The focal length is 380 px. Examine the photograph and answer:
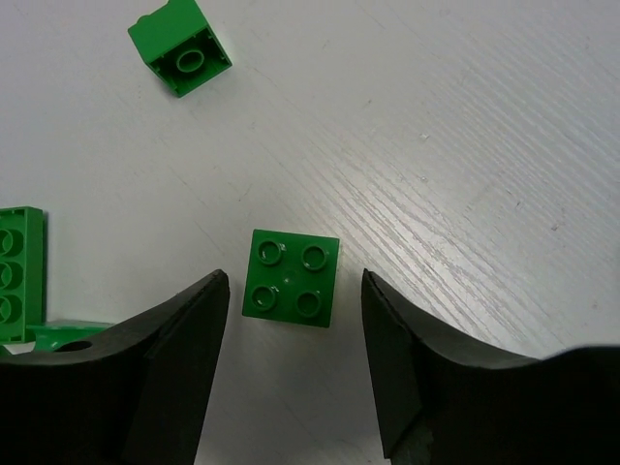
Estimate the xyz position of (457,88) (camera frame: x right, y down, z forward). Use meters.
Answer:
(0.067, -0.068, 0.171)

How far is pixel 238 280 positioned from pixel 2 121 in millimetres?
154

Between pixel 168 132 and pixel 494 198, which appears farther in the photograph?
pixel 168 132

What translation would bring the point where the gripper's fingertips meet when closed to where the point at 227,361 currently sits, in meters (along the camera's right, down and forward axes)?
(-0.031, 0.039, 0.021)

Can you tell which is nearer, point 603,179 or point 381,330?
point 381,330

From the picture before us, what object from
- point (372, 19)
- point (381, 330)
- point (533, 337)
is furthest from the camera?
point (372, 19)

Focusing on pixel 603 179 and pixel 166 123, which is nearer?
pixel 603 179

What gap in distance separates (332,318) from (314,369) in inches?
0.93

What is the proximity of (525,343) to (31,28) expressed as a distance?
0.288 m

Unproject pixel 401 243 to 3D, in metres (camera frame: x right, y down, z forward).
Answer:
(0.040, 0.002, 0.167)

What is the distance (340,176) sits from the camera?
17.3cm

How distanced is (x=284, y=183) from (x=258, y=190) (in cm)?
1.3

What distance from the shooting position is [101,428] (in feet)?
0.205

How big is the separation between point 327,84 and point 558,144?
0.346 feet

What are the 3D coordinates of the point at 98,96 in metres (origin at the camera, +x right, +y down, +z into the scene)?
(-0.108, -0.072, 0.192)

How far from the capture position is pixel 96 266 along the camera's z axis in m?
0.183

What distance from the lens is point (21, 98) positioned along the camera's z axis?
0.197 metres

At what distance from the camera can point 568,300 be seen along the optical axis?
0.156 meters

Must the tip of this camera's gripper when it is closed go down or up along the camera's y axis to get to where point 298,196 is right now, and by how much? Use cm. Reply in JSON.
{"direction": "up", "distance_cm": 3.6}

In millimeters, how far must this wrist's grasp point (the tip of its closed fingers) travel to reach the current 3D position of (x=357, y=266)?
33

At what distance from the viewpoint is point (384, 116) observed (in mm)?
173

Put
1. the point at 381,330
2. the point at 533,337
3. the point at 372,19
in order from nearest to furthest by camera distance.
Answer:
the point at 381,330, the point at 533,337, the point at 372,19

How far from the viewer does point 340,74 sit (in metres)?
0.178

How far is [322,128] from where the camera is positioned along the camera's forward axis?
17.6 centimetres

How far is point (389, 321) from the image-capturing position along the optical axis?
3.86 inches

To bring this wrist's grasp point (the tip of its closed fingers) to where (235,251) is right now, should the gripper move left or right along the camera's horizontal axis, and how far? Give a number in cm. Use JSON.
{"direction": "left", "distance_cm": 2.8}

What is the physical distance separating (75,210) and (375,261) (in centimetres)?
14.9
